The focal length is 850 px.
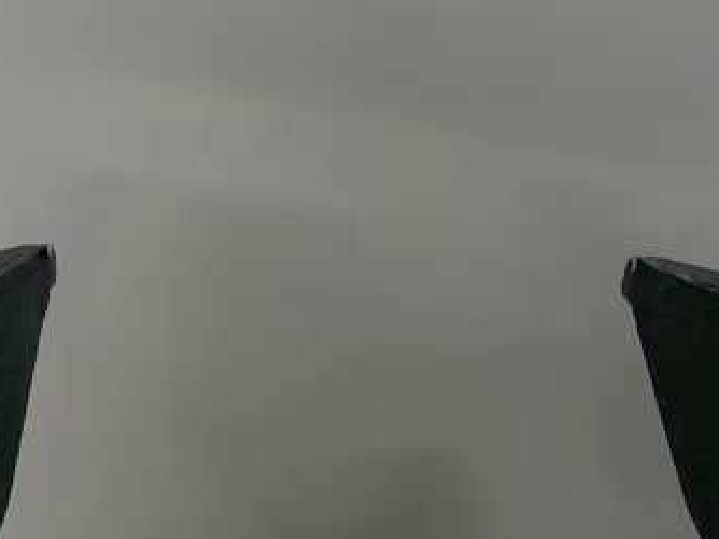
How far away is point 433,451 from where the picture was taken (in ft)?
0.396

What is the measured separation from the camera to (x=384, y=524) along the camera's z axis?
0.377 feet

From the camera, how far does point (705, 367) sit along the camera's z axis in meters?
0.087

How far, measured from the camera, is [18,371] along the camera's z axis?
84 mm

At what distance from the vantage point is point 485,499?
115 millimetres

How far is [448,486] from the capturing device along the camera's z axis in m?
0.117

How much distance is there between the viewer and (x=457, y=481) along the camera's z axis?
0.117 metres

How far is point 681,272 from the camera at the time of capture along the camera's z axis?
0.093 meters
